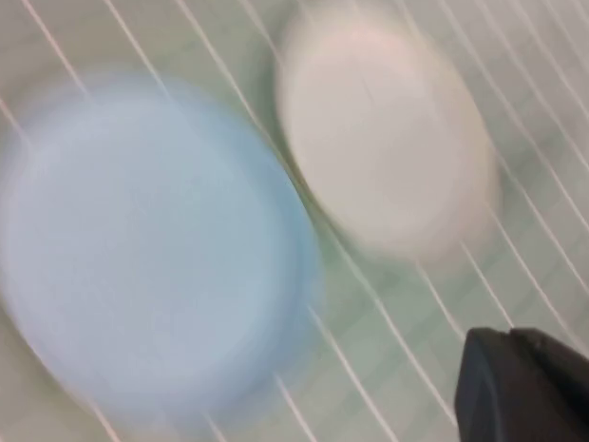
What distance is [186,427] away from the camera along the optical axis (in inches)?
13.63

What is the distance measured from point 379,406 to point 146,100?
0.264 m

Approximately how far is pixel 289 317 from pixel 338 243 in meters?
0.070

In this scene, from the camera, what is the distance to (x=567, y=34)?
60.7 centimetres

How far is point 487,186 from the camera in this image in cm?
49.3

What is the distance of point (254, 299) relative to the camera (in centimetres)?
38.3

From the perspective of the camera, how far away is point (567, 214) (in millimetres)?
511

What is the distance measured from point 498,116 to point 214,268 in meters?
0.308

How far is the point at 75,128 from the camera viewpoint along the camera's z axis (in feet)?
1.264

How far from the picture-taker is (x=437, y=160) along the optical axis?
478 mm

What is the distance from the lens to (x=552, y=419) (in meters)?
0.079

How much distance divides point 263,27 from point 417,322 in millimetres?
259

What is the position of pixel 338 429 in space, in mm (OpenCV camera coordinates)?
(29, 135, 374)

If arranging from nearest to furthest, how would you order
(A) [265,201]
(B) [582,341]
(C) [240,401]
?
(C) [240,401] < (A) [265,201] < (B) [582,341]

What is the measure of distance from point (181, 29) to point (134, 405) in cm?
27.1

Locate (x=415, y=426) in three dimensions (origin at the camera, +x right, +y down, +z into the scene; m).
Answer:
(0.082, 0.139, 0.391)

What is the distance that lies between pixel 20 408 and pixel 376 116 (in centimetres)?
32.5

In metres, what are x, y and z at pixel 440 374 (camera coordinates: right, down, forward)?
(0.104, 0.109, 0.412)

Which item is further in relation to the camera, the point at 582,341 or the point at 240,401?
the point at 582,341

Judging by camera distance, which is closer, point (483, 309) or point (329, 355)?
point (329, 355)

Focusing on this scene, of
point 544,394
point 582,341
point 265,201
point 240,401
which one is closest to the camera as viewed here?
point 544,394

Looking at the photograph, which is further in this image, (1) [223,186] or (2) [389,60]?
(2) [389,60]

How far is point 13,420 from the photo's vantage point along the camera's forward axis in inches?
13.08
